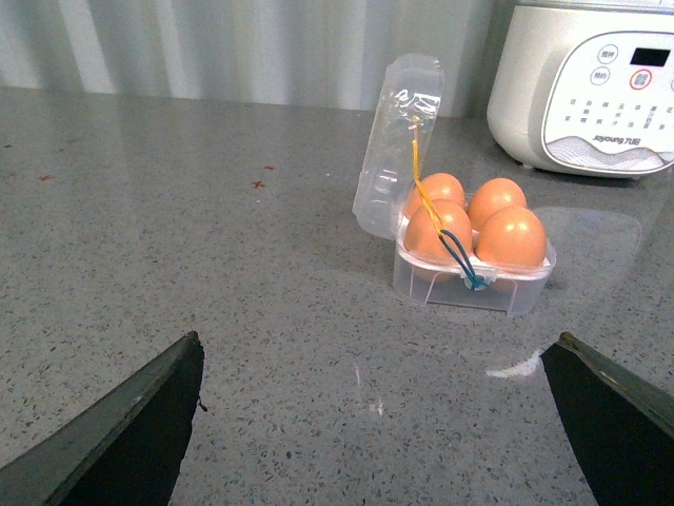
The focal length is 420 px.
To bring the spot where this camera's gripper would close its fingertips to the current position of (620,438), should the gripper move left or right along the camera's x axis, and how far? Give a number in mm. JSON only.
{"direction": "right", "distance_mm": 44}

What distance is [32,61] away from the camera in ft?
2.371

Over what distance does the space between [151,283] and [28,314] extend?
0.230ft

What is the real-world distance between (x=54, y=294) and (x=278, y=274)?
0.143 meters

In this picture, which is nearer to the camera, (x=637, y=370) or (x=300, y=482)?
(x=300, y=482)

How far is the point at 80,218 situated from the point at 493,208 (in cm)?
32.9

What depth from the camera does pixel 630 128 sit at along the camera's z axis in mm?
424

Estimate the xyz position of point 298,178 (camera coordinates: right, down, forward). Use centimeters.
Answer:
(-4.0, -8.6, 44.7)

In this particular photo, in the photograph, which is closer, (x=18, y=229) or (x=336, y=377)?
(x=336, y=377)

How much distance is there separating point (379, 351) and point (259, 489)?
97 millimetres

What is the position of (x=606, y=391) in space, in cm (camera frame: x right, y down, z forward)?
(5.2, 2.6, 8.1)

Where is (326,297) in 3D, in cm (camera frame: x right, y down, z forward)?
(-0.6, 2.5, 27.7)

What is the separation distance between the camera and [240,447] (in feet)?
0.607

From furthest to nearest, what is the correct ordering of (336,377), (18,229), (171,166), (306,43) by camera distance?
(306,43)
(171,166)
(18,229)
(336,377)

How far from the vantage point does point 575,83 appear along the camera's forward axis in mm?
415

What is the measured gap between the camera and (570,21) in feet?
1.330

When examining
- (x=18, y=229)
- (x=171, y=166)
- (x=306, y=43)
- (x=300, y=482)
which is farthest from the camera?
(x=306, y=43)

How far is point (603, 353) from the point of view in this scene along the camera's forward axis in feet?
0.810

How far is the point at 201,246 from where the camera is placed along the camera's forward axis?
1.063 ft

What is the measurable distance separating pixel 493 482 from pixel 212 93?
28.83 inches

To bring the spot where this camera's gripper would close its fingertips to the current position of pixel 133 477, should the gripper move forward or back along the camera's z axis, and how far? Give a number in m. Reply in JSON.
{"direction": "back", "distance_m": 0.030}

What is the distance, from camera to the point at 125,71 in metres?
0.720

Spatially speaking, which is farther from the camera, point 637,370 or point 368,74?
point 368,74

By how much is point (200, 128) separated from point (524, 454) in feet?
1.841

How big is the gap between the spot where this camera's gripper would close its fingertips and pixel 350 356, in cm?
13.6

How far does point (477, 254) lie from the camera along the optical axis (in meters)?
0.265

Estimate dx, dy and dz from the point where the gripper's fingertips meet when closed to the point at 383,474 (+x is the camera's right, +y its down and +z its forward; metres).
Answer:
(0.011, 0.070, 0.076)
